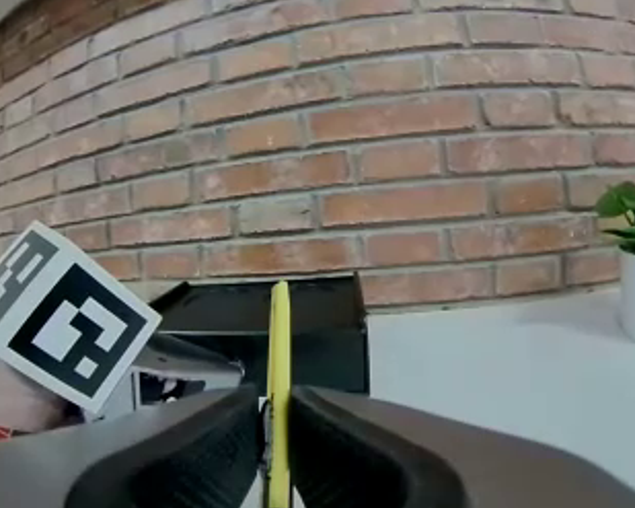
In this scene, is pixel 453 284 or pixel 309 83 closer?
pixel 309 83

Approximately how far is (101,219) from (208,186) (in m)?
0.23

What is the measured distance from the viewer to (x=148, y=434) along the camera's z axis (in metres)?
0.07

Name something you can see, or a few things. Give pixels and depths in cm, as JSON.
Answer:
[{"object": "box", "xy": [317, 317], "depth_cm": 30.5}]

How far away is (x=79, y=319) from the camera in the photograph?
0.13 metres

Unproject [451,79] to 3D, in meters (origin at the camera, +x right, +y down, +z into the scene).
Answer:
(0.194, -0.240, 0.387)

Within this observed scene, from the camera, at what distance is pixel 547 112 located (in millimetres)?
384

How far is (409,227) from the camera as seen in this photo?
437mm

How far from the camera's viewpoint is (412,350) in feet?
1.20

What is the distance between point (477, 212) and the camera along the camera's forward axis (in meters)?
0.42

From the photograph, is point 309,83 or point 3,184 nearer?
point 309,83

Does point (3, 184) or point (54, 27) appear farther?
point (3, 184)

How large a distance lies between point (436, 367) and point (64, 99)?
0.75 meters

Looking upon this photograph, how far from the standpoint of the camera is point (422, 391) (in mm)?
289

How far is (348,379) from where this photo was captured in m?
0.28

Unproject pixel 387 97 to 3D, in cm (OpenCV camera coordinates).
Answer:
(10.2, -21.5, 40.1)

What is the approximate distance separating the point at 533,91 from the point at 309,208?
0.38m

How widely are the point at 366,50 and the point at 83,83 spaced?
51.0 cm
